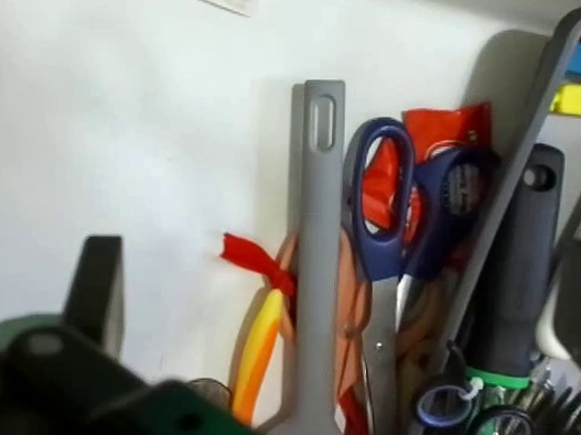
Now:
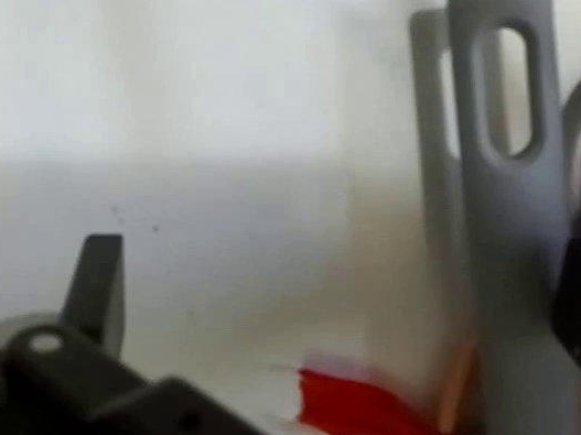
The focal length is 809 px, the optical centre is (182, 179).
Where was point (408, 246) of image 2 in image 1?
[279, 185]
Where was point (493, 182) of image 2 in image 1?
[314, 160]
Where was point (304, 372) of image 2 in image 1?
[225, 235]
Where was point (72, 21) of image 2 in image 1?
[149, 64]
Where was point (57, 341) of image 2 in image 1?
on the gripper
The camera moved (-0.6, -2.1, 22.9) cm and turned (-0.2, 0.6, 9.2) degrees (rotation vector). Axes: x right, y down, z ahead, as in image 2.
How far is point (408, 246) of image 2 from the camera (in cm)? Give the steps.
Same point in image 1: (279, 185)
Lens distortion: small
Corrected for the turn = (279, 185) rotated by (0.2, -0.6, -9.2) degrees = (270, 167)
Shift in x = 270 - 408 = -138 px
Pixels from centre = 270 - 182 = 88 px
Depth = (focal length · move right - pixels from centre · move ahead) / shift = (809 · (-0.6) - 88 · 22.9) / (-138) = (-485.4 - 2015.2) / (-138) = -2500.6 / (-138) = 18.1 cm
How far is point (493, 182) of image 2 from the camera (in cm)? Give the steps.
Same point in image 1: (314, 160)
Lens distortion: small
Corrected for the turn = (314, 160) rotated by (0.2, -0.6, -9.2) degrees = (300, 137)
Shift in x = 300 - 493 = -193 px
Pixels from centre = 300 - 182 = 118 px
Depth = (focal length · move right - pixels from centre · move ahead) / shift = (809 · (-0.6) - 118 · 22.9) / (-193) = (-485.4 - 2702.2) / (-193) = -3187.6 / (-193) = 16.5 cm
